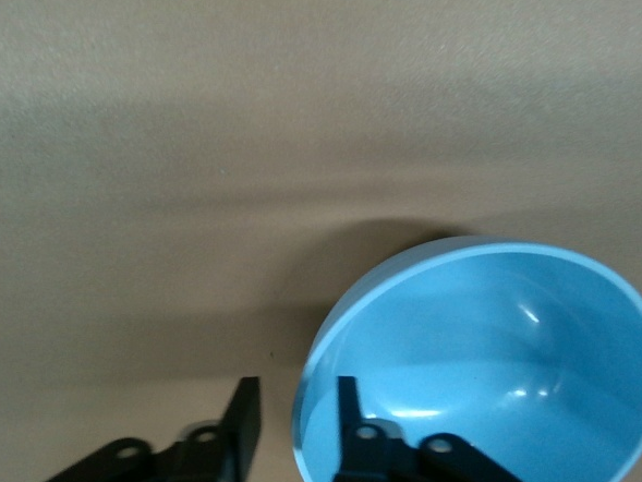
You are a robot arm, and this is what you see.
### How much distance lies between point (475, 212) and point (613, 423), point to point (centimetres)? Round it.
10

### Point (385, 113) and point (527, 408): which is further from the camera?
point (527, 408)

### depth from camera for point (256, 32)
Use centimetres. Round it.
15

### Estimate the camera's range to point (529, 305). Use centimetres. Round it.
18

